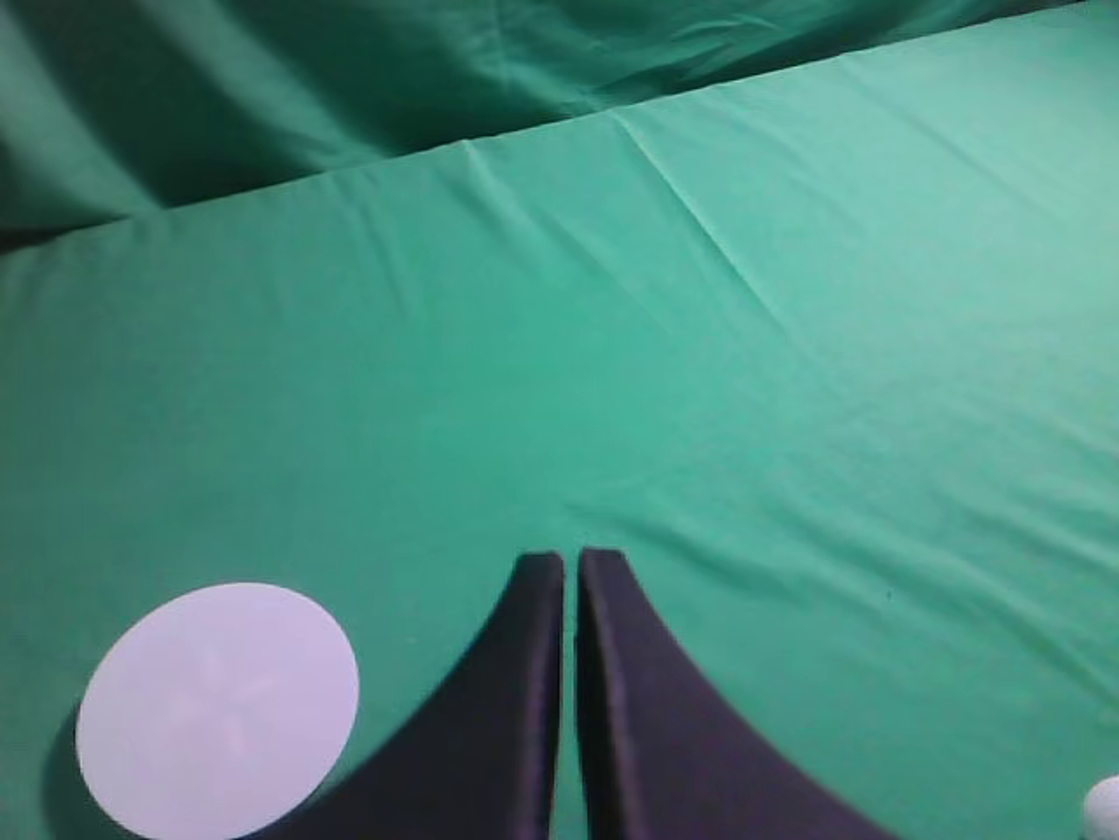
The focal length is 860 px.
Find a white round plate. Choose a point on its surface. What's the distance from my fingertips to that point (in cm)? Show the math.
Where the fingertips would meet: pixel (575, 617), depth ≈ 12.0 cm
White round plate: pixel (215, 716), depth ≈ 38.8 cm
Ahead = object depth - fingertip depth = 38.8 - 12.0 = 26.8 cm
Right of the fingertips ≈ -15.6 cm
Down from the fingertips ≈ 11.4 cm
Straight-line distance = √(ahead² + right² + down²) = √(26.8² + (-15.6)² + 11.4²) = 33.0 cm
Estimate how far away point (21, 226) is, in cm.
63.4
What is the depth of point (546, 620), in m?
0.10
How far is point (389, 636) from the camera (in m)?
0.42
